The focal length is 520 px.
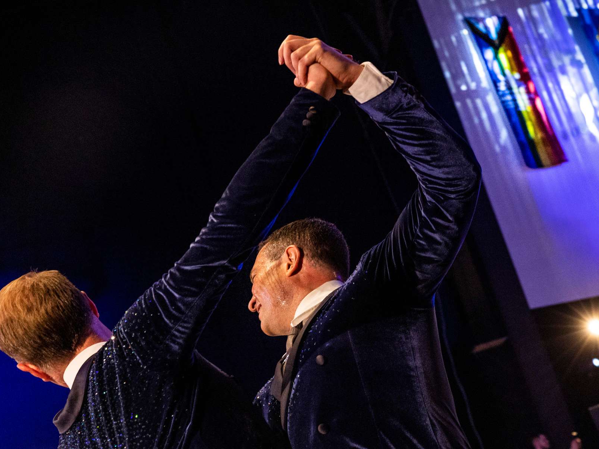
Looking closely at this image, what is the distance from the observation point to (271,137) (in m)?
0.94

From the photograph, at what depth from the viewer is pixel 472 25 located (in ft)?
12.2

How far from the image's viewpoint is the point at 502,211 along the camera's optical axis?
3.41 m

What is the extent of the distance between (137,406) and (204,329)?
1.62 m

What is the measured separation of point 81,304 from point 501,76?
10.9 feet

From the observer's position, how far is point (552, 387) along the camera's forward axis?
3.02 m

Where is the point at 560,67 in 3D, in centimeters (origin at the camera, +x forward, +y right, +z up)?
(364, 184, 111)

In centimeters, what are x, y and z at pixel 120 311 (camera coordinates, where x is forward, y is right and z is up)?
(258, -89, -43)

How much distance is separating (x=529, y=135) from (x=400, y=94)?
2792 mm

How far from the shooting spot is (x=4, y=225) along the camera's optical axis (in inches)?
106

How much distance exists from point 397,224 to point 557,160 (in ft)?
8.84

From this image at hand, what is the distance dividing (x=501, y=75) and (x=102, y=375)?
11.2 feet

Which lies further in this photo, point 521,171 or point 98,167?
point 521,171

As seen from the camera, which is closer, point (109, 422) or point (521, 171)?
point (109, 422)

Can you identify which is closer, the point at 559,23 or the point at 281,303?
the point at 281,303

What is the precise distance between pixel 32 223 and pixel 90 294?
0.50 metres

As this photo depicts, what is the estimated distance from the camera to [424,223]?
3.94 ft

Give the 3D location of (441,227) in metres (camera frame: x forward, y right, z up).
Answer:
(1.17, 0.32, -0.01)

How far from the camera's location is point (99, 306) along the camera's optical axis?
2.59 meters

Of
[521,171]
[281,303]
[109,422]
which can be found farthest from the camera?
[521,171]

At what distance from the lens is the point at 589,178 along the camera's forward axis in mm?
3454

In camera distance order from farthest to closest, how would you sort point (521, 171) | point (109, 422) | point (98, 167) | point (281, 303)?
point (521, 171)
point (98, 167)
point (281, 303)
point (109, 422)

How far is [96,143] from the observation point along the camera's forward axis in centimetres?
284
